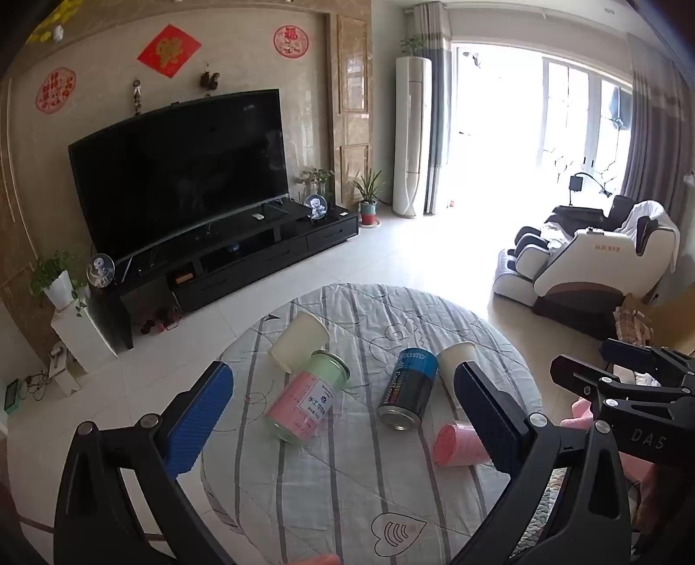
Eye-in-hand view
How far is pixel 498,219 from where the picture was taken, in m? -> 2.743 meters.
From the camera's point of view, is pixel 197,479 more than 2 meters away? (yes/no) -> No.
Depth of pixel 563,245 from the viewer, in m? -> 1.204 meters.
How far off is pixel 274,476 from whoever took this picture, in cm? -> 28.2 centimeters.
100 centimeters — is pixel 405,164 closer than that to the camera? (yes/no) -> No.
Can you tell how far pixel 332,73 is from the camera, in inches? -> 66.6 inches.
